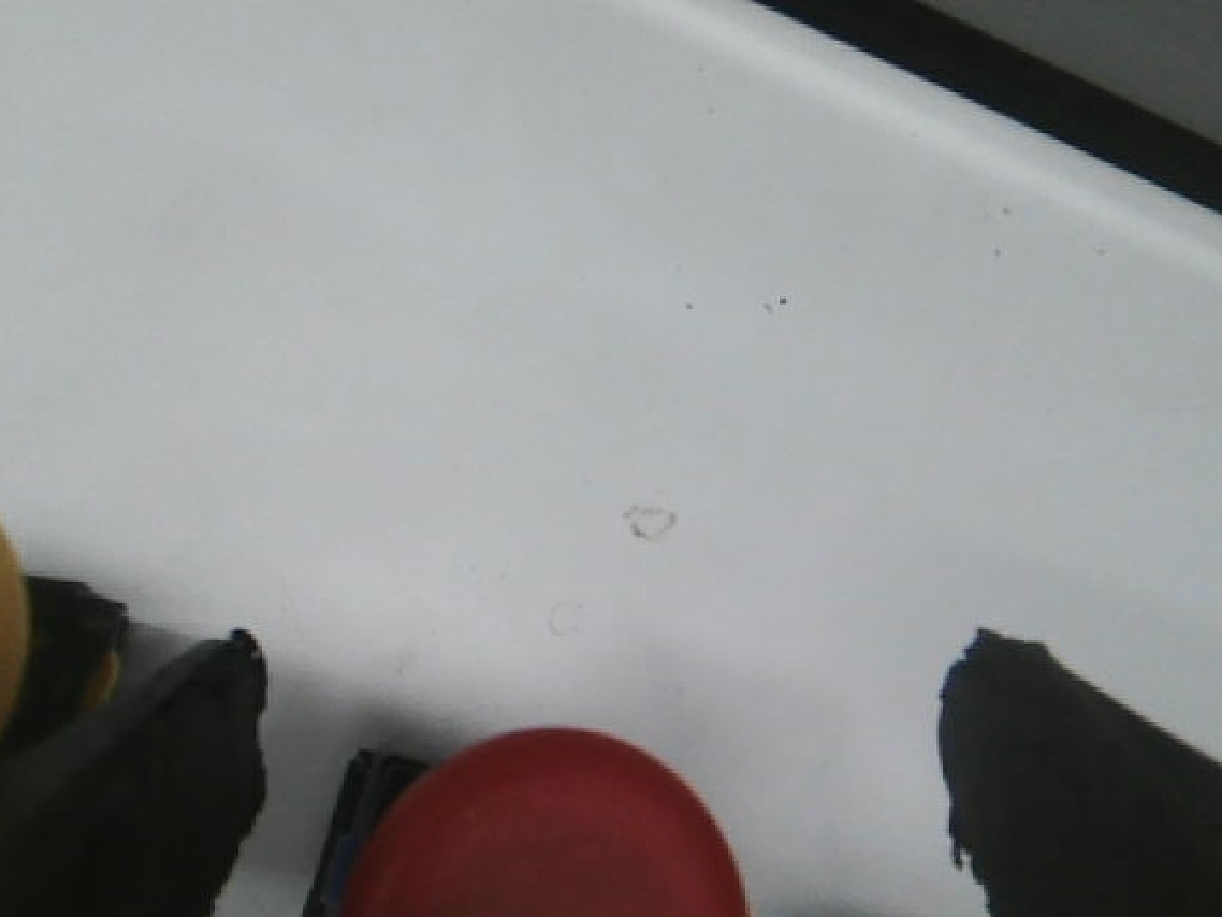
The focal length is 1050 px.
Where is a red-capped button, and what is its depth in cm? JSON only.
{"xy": [553, 881], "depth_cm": 9.7}
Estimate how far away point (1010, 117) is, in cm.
25.0
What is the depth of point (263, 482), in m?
0.173
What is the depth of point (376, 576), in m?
0.174
